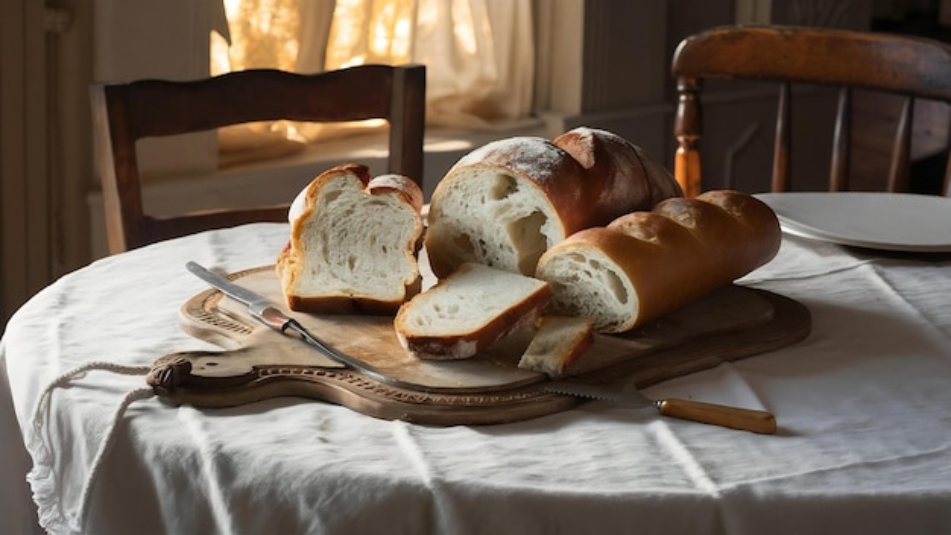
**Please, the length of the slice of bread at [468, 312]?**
0.13 m

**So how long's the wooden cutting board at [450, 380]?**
0.51 m

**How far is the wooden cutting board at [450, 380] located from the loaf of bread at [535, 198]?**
0.24 m

